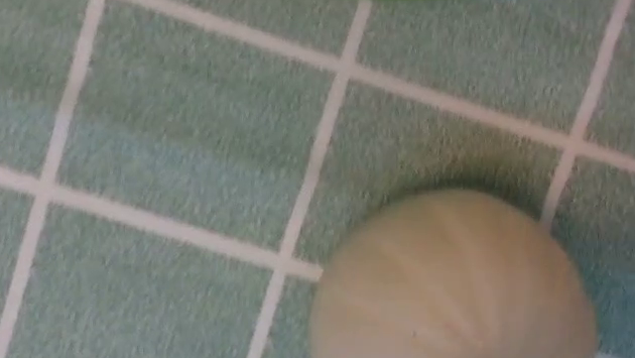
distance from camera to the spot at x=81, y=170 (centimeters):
17.3
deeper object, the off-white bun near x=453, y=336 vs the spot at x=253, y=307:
spot at x=253, y=307
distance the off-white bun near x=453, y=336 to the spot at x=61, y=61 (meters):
0.088
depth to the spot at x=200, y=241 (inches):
6.9
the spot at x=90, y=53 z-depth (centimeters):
17.2
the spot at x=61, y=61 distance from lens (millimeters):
171
